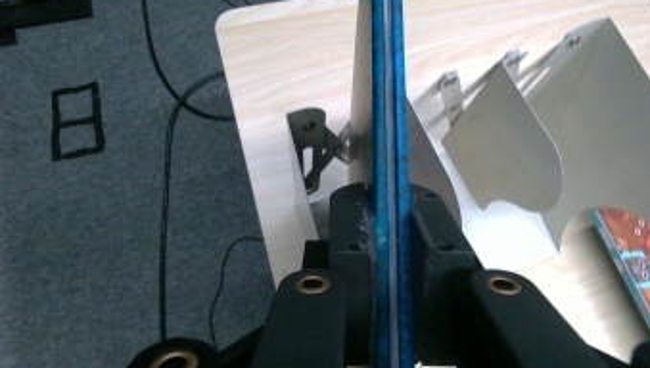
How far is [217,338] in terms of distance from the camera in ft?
3.07

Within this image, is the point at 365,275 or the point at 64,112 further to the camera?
the point at 64,112

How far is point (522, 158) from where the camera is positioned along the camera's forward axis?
28.9cm

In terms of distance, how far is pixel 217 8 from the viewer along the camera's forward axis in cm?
122.0

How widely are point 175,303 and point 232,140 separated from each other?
1.372ft

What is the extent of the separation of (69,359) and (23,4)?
0.95 m

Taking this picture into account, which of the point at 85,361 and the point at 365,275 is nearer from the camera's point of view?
the point at 365,275

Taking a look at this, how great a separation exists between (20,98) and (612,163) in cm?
129.7

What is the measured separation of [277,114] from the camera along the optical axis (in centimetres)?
42.5

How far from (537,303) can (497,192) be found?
0.29 metres

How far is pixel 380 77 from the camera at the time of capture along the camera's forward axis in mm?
98

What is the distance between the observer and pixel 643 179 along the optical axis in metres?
0.28

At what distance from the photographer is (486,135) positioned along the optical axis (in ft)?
1.06

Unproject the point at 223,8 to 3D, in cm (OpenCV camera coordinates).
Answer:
(-29.2, -50.7, 122.2)

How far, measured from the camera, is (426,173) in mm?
267

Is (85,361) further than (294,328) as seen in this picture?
Yes

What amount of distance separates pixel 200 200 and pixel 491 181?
0.82m

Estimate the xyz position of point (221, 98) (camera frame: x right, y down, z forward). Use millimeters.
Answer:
(-274, -227, 1125)

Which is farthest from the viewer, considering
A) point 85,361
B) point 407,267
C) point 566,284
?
point 85,361

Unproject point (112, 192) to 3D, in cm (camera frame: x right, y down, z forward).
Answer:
(-51.5, 2.1, 103.3)

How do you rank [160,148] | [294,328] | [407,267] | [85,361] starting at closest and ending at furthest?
[294,328] < [407,267] < [85,361] < [160,148]

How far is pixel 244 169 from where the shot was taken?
3.488ft

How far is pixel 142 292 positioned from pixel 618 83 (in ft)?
3.20
